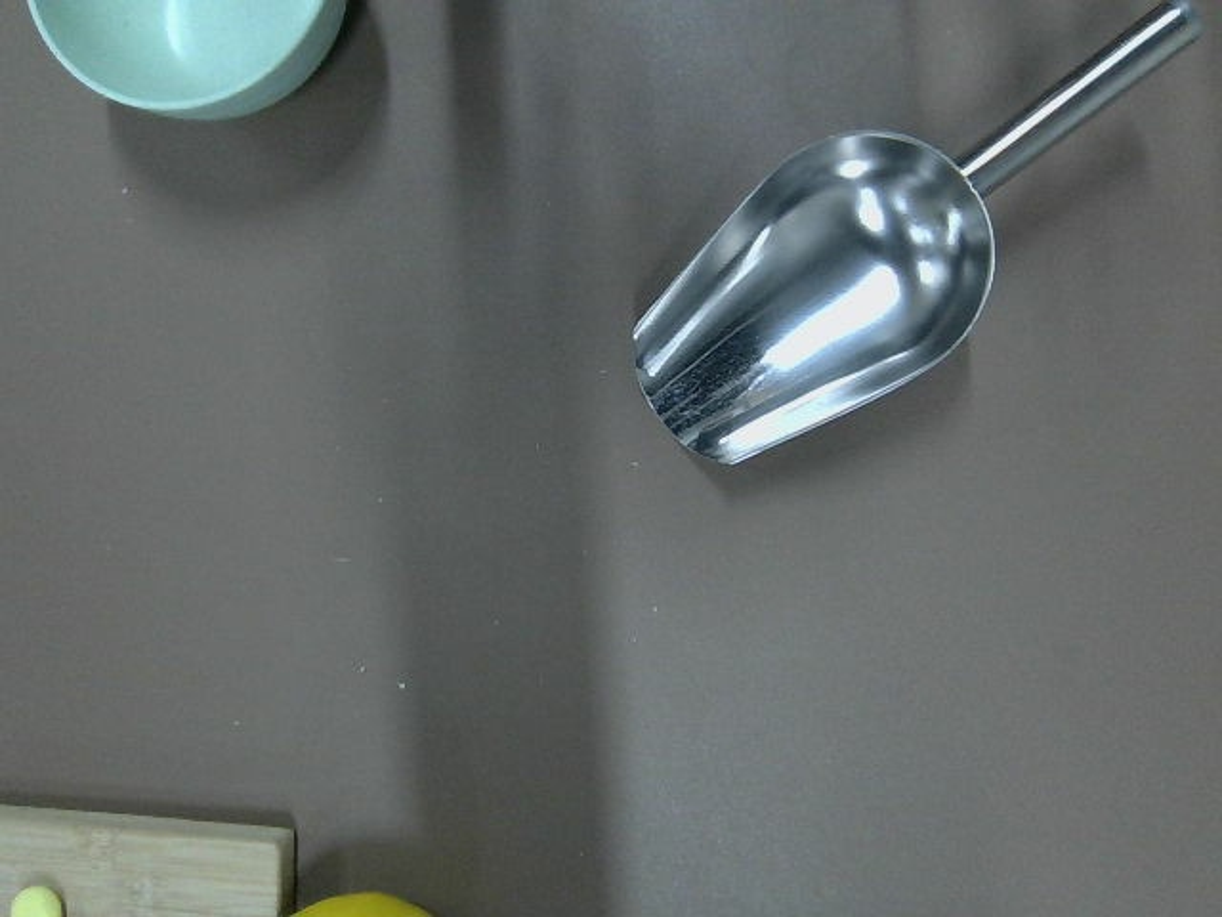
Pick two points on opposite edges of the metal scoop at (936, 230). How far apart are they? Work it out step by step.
Actual size ≈ 7.9 cm
Edge pixels: (872, 133), (984, 301)
Apparent size = √((984 - 872)² + (301 - 133)²) = 202 px
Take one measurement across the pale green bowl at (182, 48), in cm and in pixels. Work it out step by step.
Actual size ≈ 10.5 cm
Edge pixels: (58, 60), (323, 60)
Apparent size = 323 - 58 = 265 px
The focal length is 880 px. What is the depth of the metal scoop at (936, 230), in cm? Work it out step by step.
Distance from the camera = focal length · actual size / apparent size = 880 · 7.9 / 202 = 34.4 cm
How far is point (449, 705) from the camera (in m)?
0.396
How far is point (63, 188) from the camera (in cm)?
41.6
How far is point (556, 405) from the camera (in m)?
0.393
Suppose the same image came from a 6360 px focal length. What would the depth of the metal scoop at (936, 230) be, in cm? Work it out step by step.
Distance from the camera = focal length · actual size / apparent size = 6360 · 7.9 / 202 = 248.7 cm
